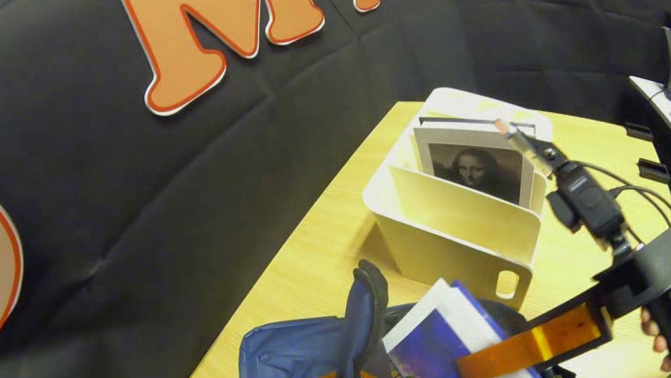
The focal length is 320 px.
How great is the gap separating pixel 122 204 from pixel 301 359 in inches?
12.02

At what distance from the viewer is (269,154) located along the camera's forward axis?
0.503 meters

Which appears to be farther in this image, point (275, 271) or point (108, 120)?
point (275, 271)

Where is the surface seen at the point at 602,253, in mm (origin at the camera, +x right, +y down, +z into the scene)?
(453, 92, 373)

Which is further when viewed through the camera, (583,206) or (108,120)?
(108,120)

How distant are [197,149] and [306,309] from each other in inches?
13.87

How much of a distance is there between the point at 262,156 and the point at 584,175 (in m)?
0.434

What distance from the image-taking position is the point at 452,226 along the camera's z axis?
0.463 metres

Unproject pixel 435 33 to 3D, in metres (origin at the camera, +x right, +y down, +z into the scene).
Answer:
(0.315, -0.596, 0.867)

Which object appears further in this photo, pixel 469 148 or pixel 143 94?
pixel 469 148

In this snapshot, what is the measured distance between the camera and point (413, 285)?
18.89 inches

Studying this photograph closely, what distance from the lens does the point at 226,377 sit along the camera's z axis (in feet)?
1.419

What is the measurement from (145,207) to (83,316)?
0.565 ft

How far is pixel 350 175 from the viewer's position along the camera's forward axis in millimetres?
734

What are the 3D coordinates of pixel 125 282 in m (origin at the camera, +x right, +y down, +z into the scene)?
(-0.261, 0.114, 0.303)

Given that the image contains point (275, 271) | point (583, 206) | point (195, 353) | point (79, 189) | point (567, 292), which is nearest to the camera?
point (583, 206)

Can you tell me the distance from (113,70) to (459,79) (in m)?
1.064

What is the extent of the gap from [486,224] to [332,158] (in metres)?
0.386

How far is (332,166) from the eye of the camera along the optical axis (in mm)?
708

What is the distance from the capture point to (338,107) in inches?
25.63

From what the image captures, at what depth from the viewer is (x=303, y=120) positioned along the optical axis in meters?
0.557

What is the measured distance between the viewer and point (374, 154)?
0.767m

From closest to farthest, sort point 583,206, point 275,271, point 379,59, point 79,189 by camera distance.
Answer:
point 583,206
point 79,189
point 275,271
point 379,59
